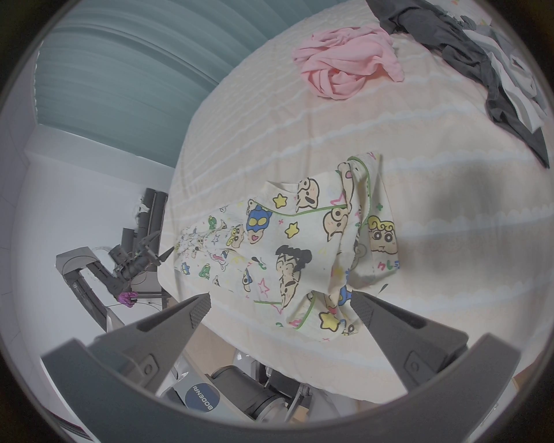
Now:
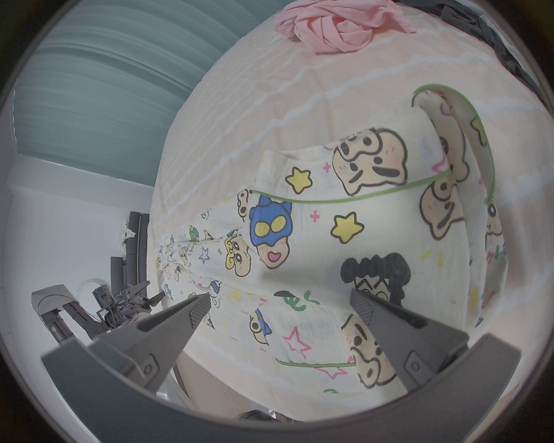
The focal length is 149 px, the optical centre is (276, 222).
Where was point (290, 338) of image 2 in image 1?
[261, 284]
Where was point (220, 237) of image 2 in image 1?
[232, 226]
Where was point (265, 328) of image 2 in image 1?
[249, 279]
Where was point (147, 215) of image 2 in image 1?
[164, 193]
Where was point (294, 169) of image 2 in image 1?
[279, 194]
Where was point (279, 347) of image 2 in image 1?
[255, 291]
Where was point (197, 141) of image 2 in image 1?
[220, 143]
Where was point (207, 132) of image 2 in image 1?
[230, 139]
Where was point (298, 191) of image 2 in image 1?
[277, 207]
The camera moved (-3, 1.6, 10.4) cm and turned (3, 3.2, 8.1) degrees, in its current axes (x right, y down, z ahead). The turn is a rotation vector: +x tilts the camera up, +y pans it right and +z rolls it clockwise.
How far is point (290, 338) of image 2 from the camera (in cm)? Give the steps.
In image 1: (261, 284)
Lens distortion: too large to triangulate
Estimated depth ≈ 9.7 cm
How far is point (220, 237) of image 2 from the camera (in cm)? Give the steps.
In image 1: (232, 226)
Lens distortion: small
Corrected for the turn = (232, 226) rotated by (-3, -3.2, -8.1) degrees = (224, 241)
Shift in x = 224 − 220 = 4 px, too small to triangulate
Estimated depth ≈ 18.9 cm
